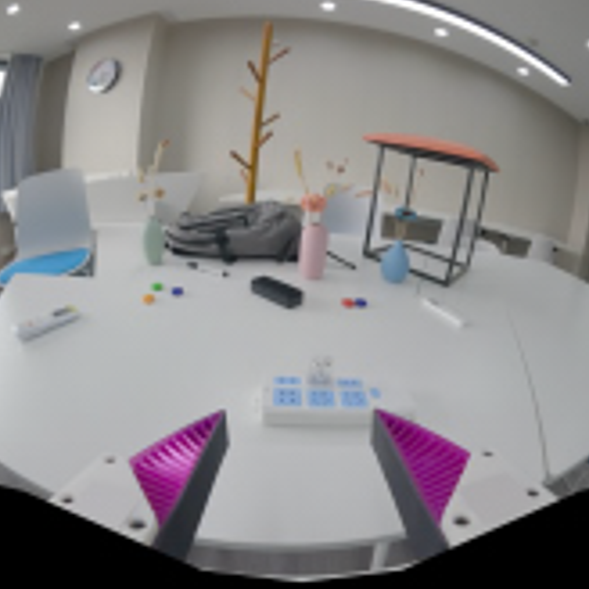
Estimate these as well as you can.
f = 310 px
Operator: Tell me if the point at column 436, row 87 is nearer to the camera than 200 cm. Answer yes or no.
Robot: no
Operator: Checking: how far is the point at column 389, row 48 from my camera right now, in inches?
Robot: Looks like 95 in.
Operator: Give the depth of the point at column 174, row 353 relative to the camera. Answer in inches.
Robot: Estimated at 20 in.
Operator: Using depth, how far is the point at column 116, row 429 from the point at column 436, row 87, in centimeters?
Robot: 375 cm
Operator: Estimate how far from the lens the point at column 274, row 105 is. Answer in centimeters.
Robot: The point at column 274, row 105 sits about 273 cm away.
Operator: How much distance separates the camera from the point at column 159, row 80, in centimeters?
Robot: I'd estimate 249 cm.
